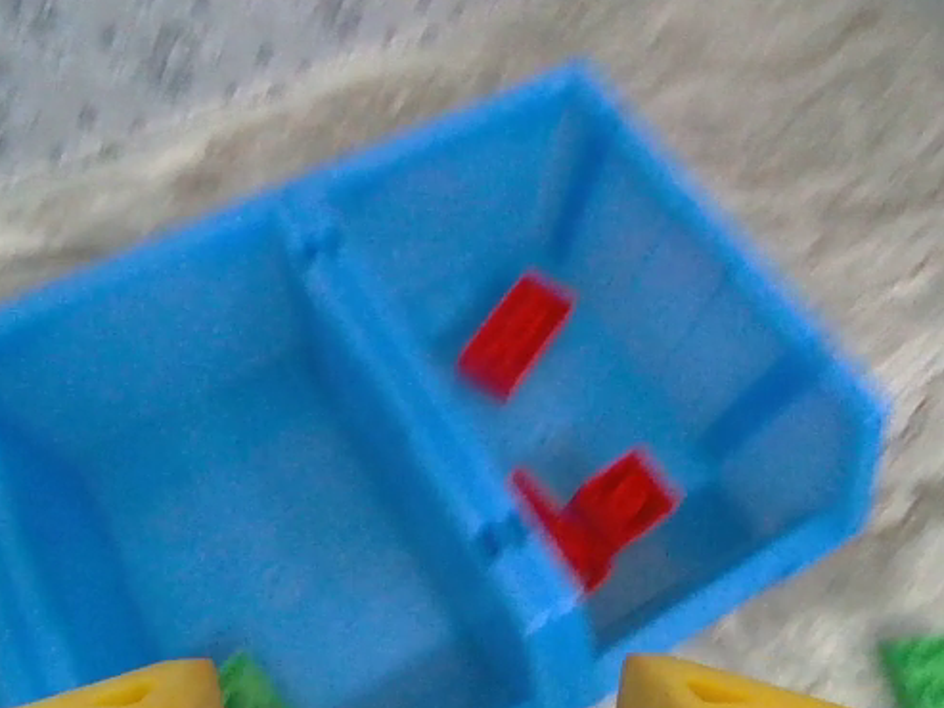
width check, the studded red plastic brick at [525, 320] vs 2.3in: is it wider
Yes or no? No.
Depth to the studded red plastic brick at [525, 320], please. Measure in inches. 15.4
